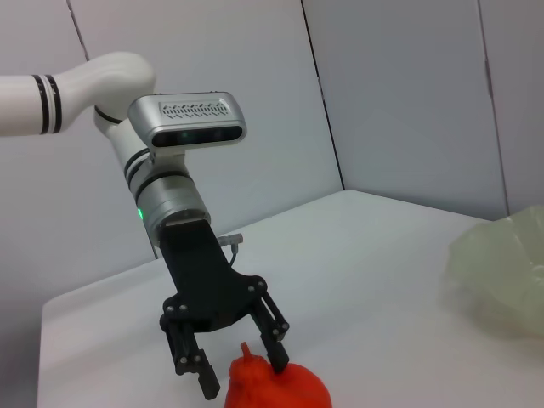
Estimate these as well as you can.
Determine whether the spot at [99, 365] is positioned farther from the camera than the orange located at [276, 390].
Yes
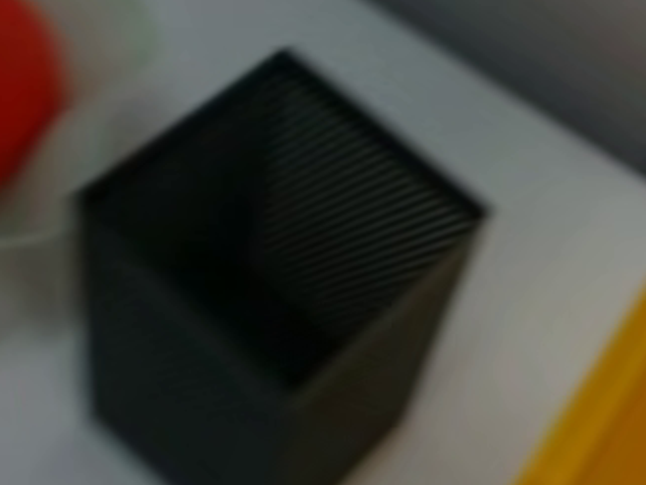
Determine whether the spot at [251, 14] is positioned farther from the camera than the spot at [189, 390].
Yes
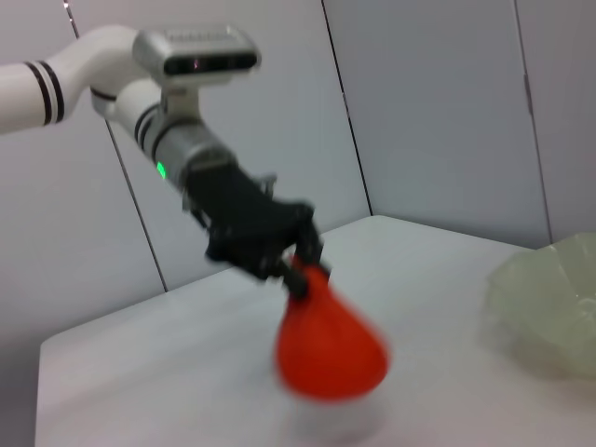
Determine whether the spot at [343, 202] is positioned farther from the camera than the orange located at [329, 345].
Yes
